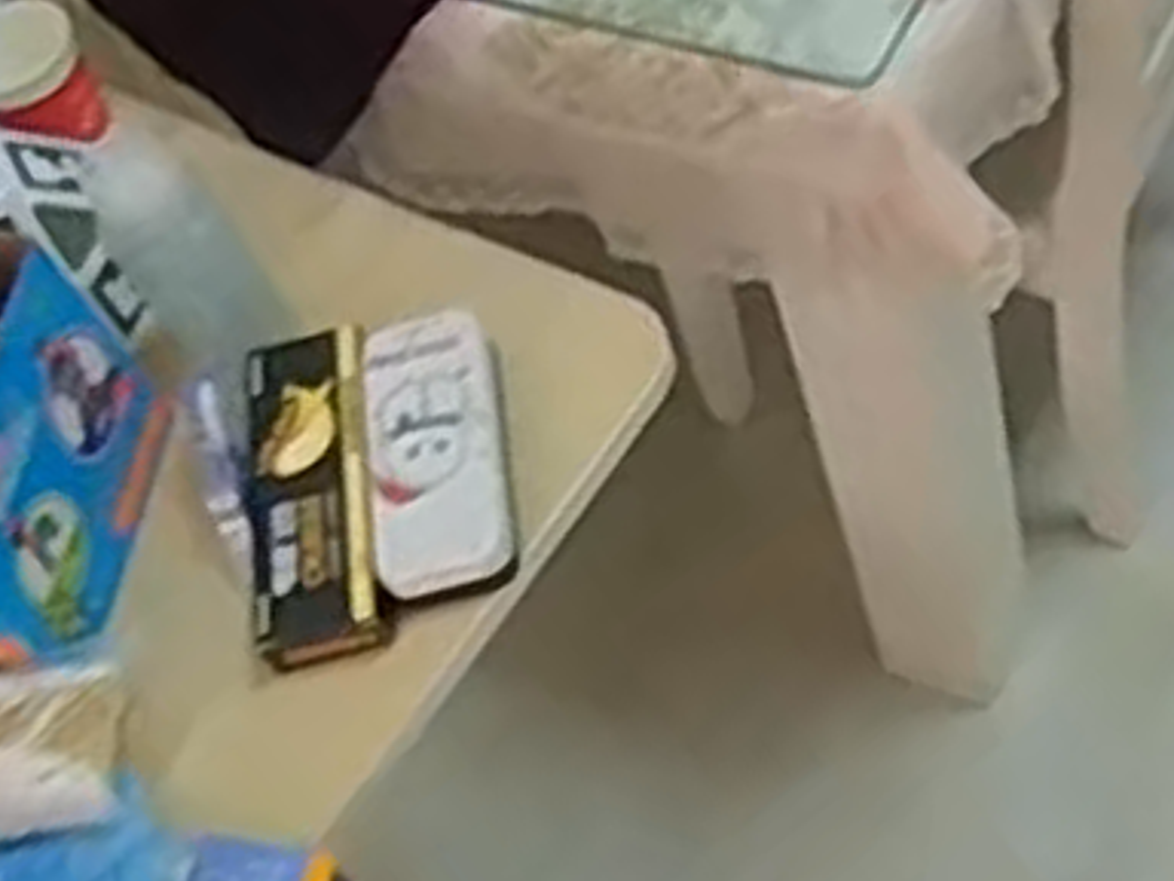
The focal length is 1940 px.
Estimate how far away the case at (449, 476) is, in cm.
98.8
